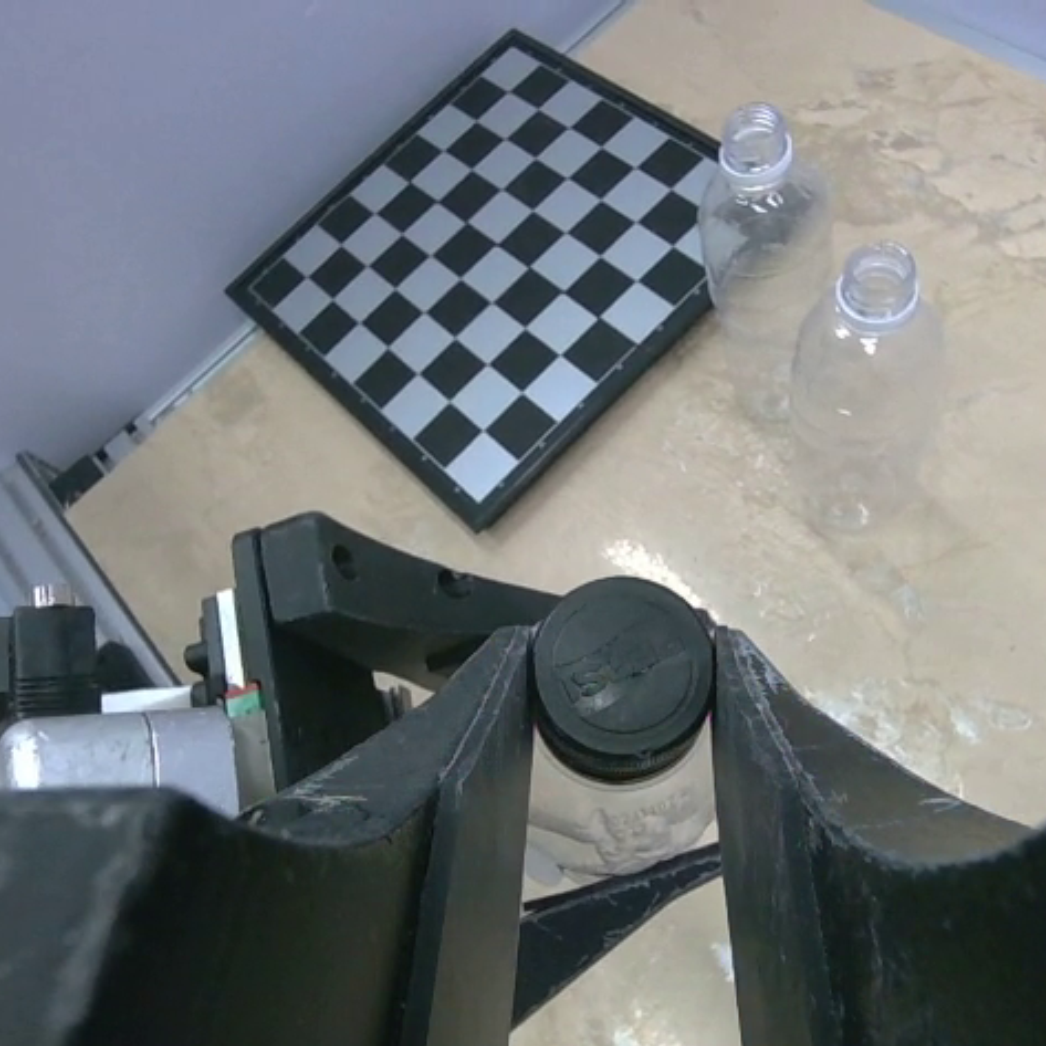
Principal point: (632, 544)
1. Provide the 3D position vector of the bottle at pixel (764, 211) in the camera's frame, axes x right, y down, z forward, in centimetres.
[5.9, -14.9, 38.9]
